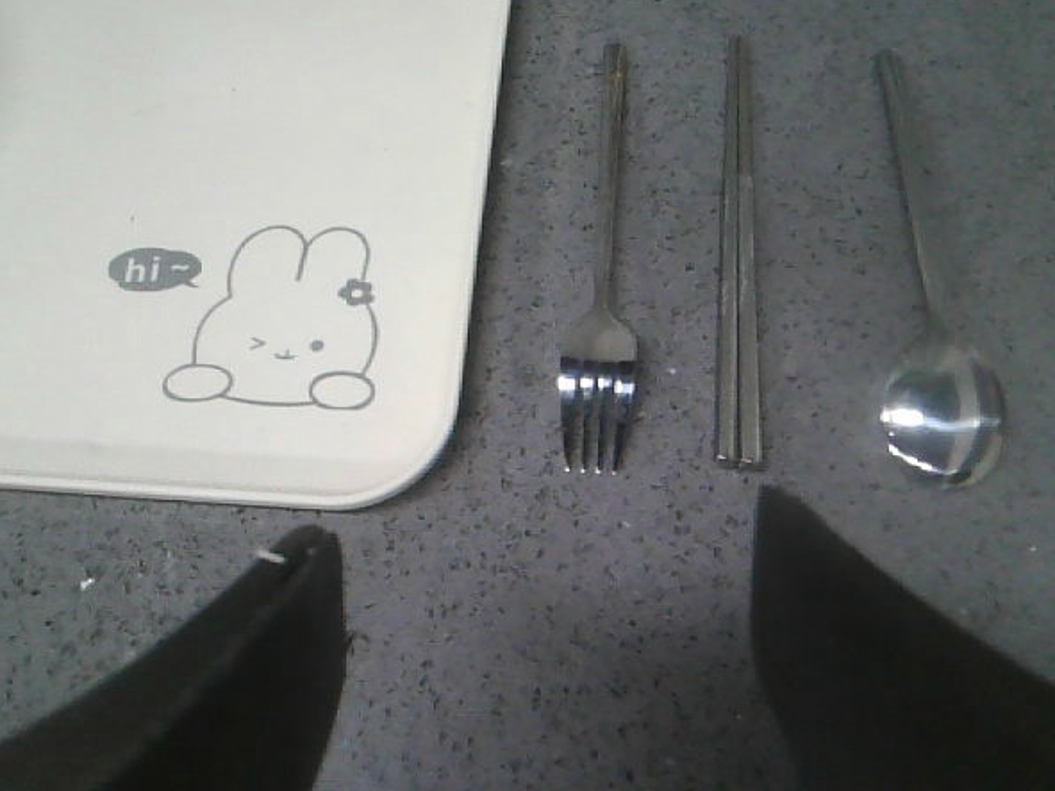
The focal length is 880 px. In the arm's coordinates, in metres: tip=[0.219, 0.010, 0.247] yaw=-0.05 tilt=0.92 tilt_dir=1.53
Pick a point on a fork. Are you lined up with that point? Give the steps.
Fork: at (598, 345)
Going straight down, the gripper lands at: (566, 741)
Error right in the image ≈ 0.014 m
Error up in the image ≈ 0.117 m
Image right, in the arm's axes = (cos(yaw), sin(yaw)) = (cos(-0.05), sin(-0.05)) = (0.999, -0.050)
Image up, in the arm's axes = (-sin(yaw), cos(yaw)) = (0.050, 0.999)
Move = error right * image right + error up * image up = 0.014 * (0.999, -0.050) + 0.117 * (0.050, 0.999) = (0.020, 0.116) m
Goal = tip + move = (0.219, 0.010) + (0.020, 0.116) = (0.239, 0.126) m
Distance to move = sqrt(0.020^2 + 0.116^2) = 0.118 m
Lined up (within 0.02 m)? 0.118 >= 0.02, so no
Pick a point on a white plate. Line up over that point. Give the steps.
White plate: at (229, 129)
Going straight down, the gripper lands at: (566, 741)
Error right in the image ≈ -0.123 m
Error up in the image ≈ 0.215 m
Image right, in the arm's axes = (cos(yaw), sin(yaw)) = (cos(-0.05), sin(-0.05)) = (0.999, -0.050)
Image up, in the arm's axes = (-sin(yaw), cos(yaw)) = (0.050, 0.999)
Move = error right * image right + error up * image up = -0.123 * (0.999, -0.050) + 0.215 * (0.050, 0.999) = (-0.112, 0.221) m
Goal = tip + move = (0.219, 0.010) + (-0.112, 0.221) = (0.107, 0.231) m
Distance to move = sqrt((-0.112)^2 + 0.221^2) = 0.248 m
Lined up already (within 0.02 m)? 0.248 >= 0.02, so no
